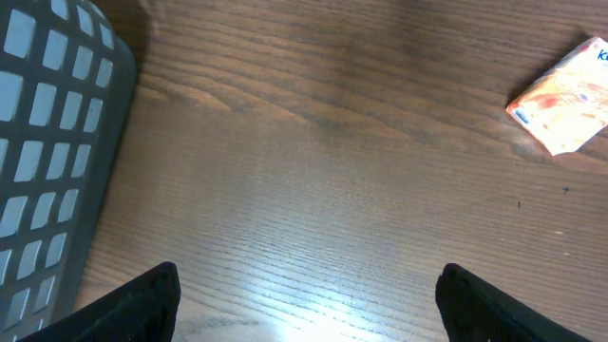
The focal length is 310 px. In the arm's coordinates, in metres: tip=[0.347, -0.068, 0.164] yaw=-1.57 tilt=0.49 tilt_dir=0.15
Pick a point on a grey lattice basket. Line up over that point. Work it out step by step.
Grey lattice basket: pixel (66, 60)
Where the gripper would land: (321, 216)
Error right in the image: about -0.164 m
Error up in the image: about 0.107 m
Image right, in the arm's axes = (cos(yaw), sin(yaw)) = (cos(-1.57), sin(-1.57)) = (0.001, -1.000)
Image up, in the arm's axes = (-sin(yaw), cos(yaw)) = (1.000, 0.001)
Move = error right * image right + error up * image up = -0.164 * (0.001, -1.000) + 0.107 * (1.000, 0.001) = (0.107, 0.164) m
Goal = tip + move = (0.347, -0.068) + (0.107, 0.164) = (0.454, 0.096) m
Length of the move = sqrt(0.107^2 + 0.164^2) = 0.196 m
Already lined up (within 0.02 m)? 0.196 >= 0.02, so no
